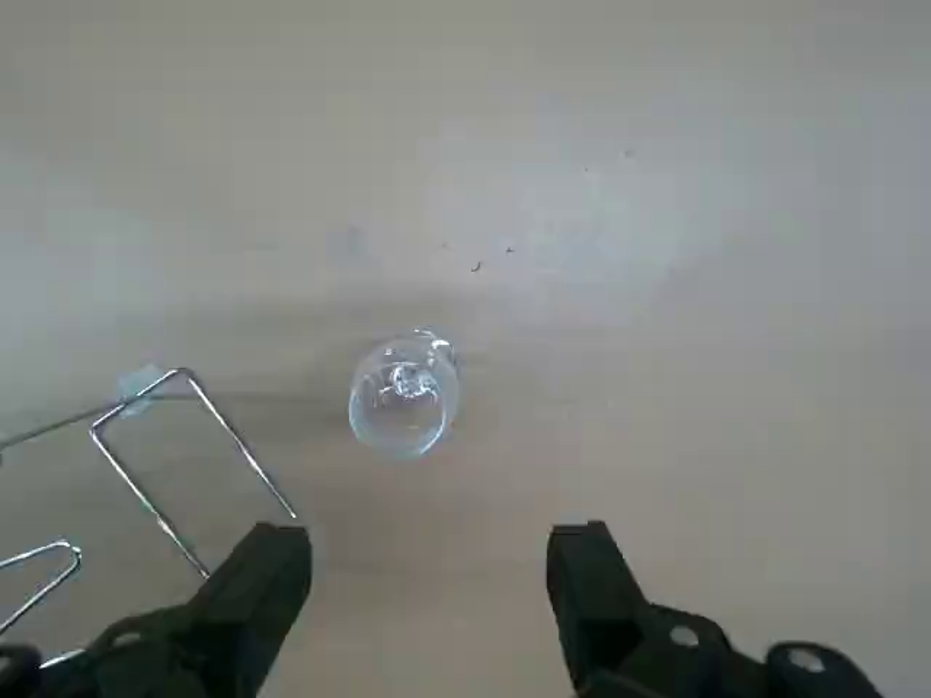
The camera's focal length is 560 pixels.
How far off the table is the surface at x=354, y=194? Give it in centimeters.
0.0 cm.

